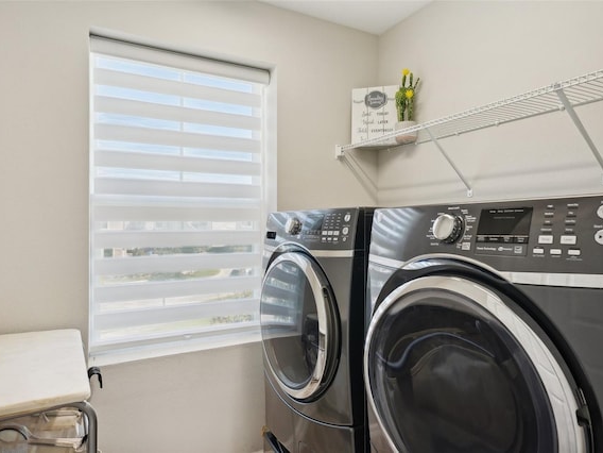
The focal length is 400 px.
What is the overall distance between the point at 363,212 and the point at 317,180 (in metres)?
0.94

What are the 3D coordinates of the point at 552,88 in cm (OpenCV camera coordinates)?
(72, -39, 113)

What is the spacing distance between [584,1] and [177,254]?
1.97m

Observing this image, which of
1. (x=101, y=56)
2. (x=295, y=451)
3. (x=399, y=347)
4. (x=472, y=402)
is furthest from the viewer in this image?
(x=101, y=56)

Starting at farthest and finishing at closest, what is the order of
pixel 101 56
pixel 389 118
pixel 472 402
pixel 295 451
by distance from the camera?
pixel 389 118, pixel 101 56, pixel 295 451, pixel 472 402

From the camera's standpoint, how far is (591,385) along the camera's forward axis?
71cm

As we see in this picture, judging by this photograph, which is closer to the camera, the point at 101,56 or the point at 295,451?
the point at 295,451

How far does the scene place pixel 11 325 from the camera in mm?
1576

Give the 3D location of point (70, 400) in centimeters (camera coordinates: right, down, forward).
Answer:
(-52, 39, 92)

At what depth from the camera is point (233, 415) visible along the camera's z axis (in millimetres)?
1998

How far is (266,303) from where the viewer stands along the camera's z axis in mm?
1750

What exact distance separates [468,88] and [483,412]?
4.92ft

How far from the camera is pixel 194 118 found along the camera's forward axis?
2.04m

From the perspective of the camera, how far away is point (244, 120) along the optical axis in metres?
2.17

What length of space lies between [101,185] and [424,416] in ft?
5.40

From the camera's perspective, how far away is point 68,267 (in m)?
1.68

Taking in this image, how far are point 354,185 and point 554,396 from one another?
173 cm

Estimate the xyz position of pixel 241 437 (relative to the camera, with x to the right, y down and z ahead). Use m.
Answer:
(-0.30, 1.05, 2.01)

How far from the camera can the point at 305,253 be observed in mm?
1514

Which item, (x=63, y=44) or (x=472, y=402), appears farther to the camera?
(x=63, y=44)

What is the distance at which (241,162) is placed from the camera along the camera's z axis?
216 cm

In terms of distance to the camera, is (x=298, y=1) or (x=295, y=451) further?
(x=298, y=1)

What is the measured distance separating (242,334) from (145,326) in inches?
19.0
